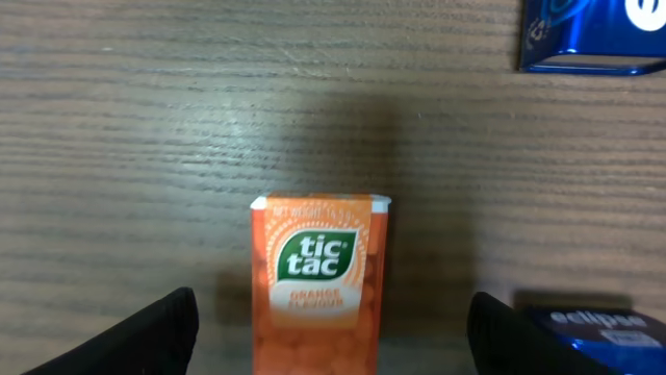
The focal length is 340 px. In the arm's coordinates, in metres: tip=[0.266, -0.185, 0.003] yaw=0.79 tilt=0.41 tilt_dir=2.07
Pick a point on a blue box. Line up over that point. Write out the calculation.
Blue box: at (588, 36)
Spot straight below the gripper: (324, 294)
Error right in the image ≈ 0.065 m
Error up in the image ≈ 0.076 m
Image right, in the arm's axes = (cos(yaw), sin(yaw)) = (cos(0.79), sin(0.79)) = (0.704, 0.710)
Image up, in the arm's axes = (-sin(yaw), cos(yaw)) = (-0.710, 0.704)
Move = error right × image right + error up × image up = 0.065 × (0.704, 0.710) + 0.076 × (-0.710, 0.704) = (-0.008, 0.100) m
New position = tip + move = (0.266, -0.185) + (-0.008, 0.100) = (0.258, -0.085) m
Distance to move = √((-0.008)² + 0.100²) = 0.100 m
Lined up to begin with (within 0.02 m)? 0.100 ≥ 0.02, so no
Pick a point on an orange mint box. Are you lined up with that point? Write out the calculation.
Orange mint box: at (317, 230)
Spot straight below the gripper: (324, 294)
Error right in the image ≈ -0.003 m
Error up in the image ≈ 0.025 m
Image right, in the arm's axes = (cos(yaw), sin(yaw)) = (cos(0.79), sin(0.79)) = (0.704, 0.710)
Image up, in the arm's axes = (-sin(yaw), cos(yaw)) = (-0.710, 0.704)
Move = error right × image right + error up × image up = -0.003 × (0.704, 0.710) + 0.025 × (-0.710, 0.704) = (-0.020, 0.015) m
New position = tip + move = (0.266, -0.185) + (-0.020, 0.015) = (0.246, -0.170) m
Distance to move = √((-0.020)² + 0.015²) = 0.025 m
Lined up (within 0.02 m)? 0.025 ≥ 0.02, so no
